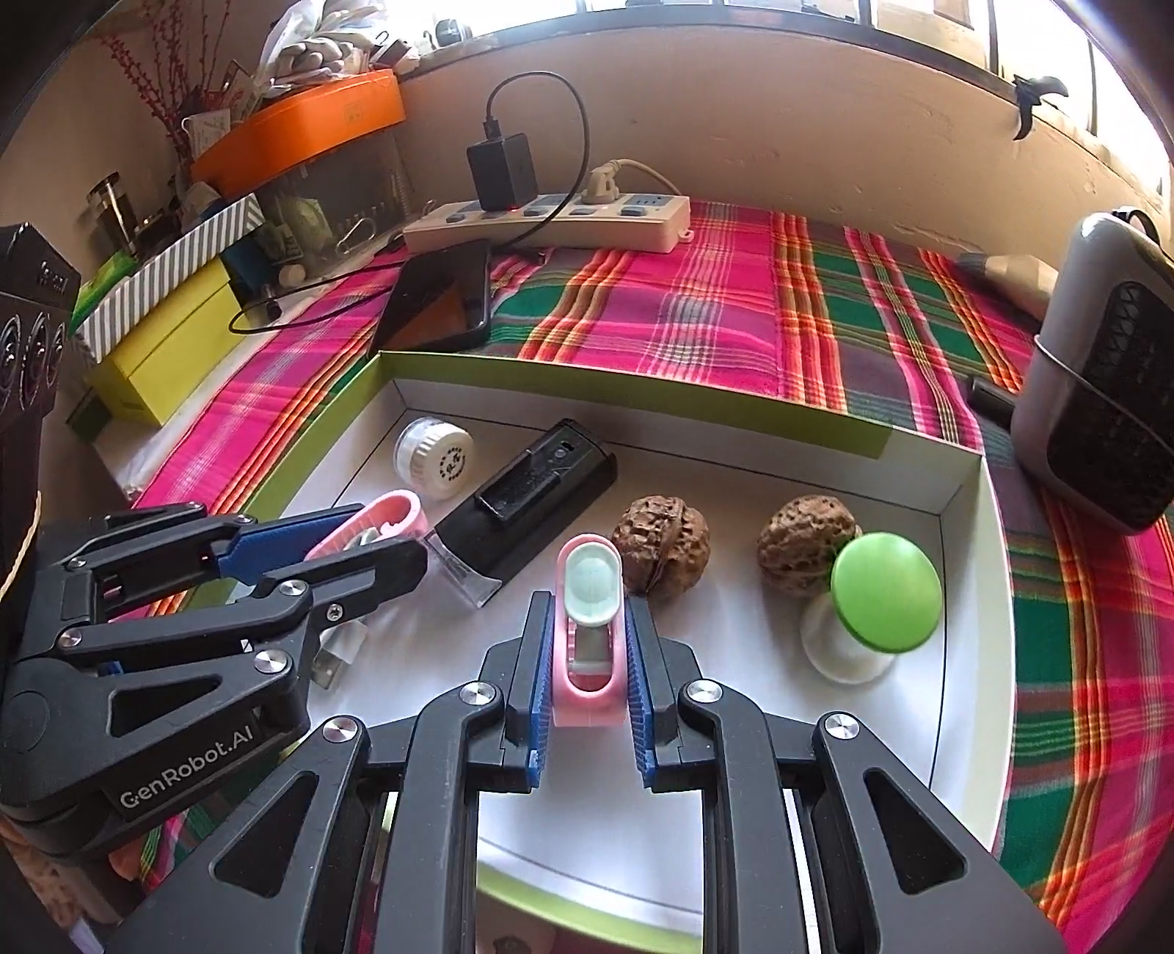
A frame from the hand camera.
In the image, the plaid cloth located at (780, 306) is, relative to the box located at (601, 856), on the right.
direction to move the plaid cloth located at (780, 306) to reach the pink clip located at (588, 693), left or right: left
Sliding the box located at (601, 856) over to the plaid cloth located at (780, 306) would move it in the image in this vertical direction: up.
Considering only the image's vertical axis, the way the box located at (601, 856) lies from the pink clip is down.
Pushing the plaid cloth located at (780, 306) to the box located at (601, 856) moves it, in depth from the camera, closer
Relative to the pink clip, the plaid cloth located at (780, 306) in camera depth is farther.
